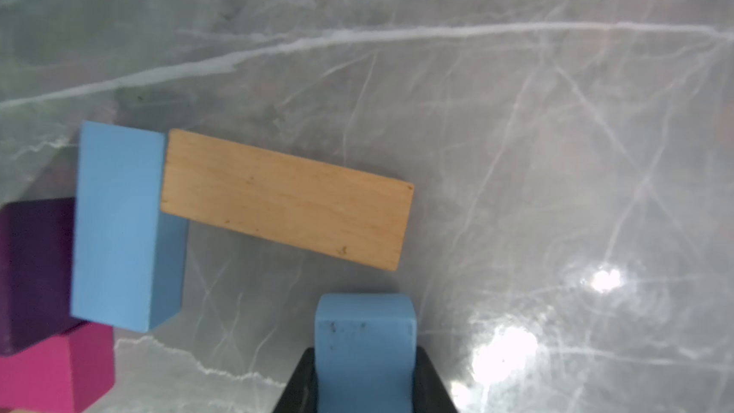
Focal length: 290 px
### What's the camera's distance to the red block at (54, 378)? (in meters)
The camera is 0.098 meters from the red block at (54, 378).

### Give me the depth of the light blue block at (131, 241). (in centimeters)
The light blue block at (131, 241) sits about 9.1 centimeters away.

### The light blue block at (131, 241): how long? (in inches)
My estimate is 2.4 inches.

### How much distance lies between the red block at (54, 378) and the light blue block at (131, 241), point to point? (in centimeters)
Just about 5.5 centimeters.

